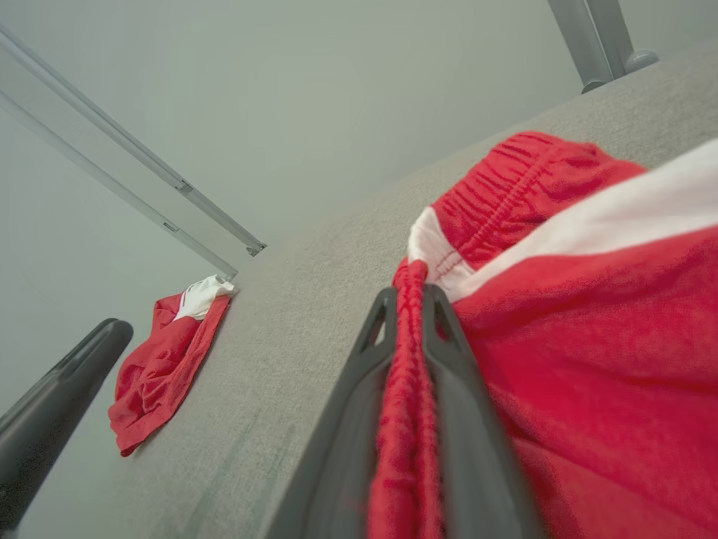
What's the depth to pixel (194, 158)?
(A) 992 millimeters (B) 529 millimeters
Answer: A
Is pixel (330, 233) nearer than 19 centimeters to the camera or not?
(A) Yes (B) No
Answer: B
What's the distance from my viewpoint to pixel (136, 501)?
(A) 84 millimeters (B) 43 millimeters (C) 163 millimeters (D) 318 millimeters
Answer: D
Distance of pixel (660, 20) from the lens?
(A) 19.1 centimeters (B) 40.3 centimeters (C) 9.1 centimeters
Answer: B
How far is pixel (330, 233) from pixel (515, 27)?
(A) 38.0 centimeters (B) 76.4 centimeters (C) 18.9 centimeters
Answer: A
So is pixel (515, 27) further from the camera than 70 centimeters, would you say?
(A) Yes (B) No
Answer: B
